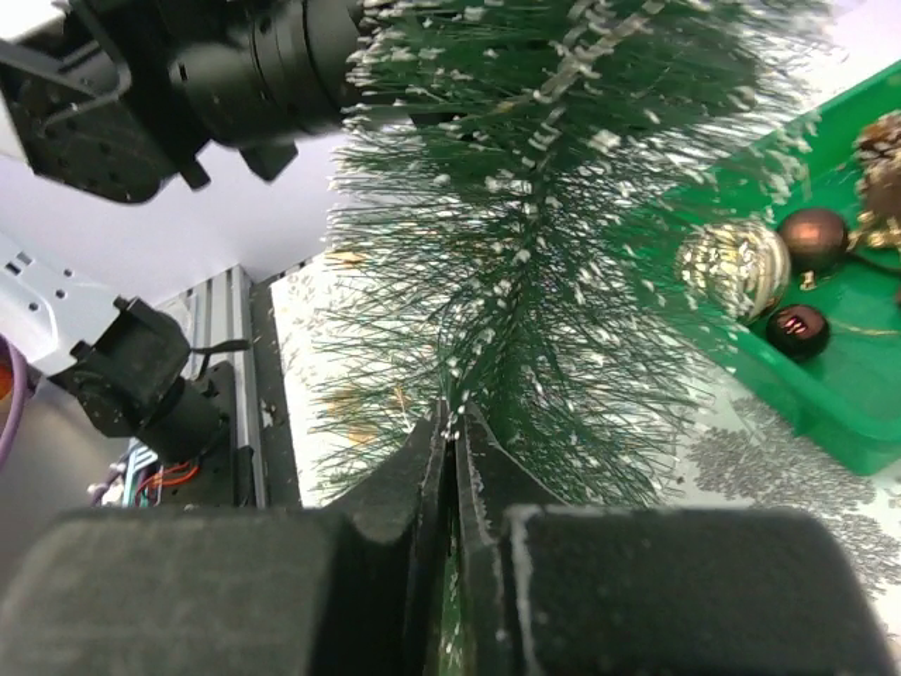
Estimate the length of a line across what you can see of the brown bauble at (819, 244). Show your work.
Real span ~ 4.6 cm
Endpoints: (804, 209), (830, 268)
Span in the image = sqrt((830 - 804)**2 + (268 - 209)**2) = 64 px
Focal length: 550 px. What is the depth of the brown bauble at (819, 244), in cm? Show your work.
Distance = focal length * real span / span in the image = 550 * 4.6 / 64 = 39.5 cm
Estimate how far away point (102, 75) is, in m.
0.22
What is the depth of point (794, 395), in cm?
29.7
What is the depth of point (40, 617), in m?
0.03
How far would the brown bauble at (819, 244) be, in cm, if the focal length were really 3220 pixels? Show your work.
Distance = focal length * real span / span in the image = 3220 * 4.6 / 64 = 231.4 cm
